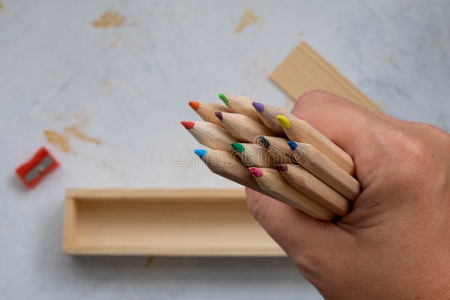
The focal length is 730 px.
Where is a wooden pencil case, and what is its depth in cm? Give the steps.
Location: (162, 224)
Endpoints: (64, 219), (278, 246)
Apparent size = √((278 − 64)² + (246 − 219)²) = 216 px
Real size ≈ 13.0 cm
Depth = focal length × real size / apparent size = 730 × 13.0 / 216 = 43.9 cm
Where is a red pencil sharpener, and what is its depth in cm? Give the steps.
Location: (36, 167)
Endpoints: (21, 180), (52, 155)
Apparent size = √((52 − 21)² + (180 − 155)²) = 40 px
Real size ≈ 2.5 cm
Depth = focal length × real size / apparent size = 730 × 2.5 / 40 = 45.6 cm
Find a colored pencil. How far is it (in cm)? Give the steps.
Location: (288, 192)
Endpoints: (249, 168), (331, 219)
Apparent size = √((331 − 249)² + (219 − 168)²) = 97 px
Real size ≈ 3.5 cm
Depth = focal length × real size / apparent size = 730 × 3.5 / 97 = 26.3 cm
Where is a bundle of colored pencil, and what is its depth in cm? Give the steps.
Location: (275, 156)
Endpoints: (189, 104), (356, 196)
Apparent size = √((356 − 189)² + (196 − 104)²) = 191 px
Real size ≈ 6.8 cm
Depth = focal length × real size / apparent size = 730 × 6.8 / 191 = 26.0 cm
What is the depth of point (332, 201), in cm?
26.8
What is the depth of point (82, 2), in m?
0.475
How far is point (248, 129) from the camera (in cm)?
26.0
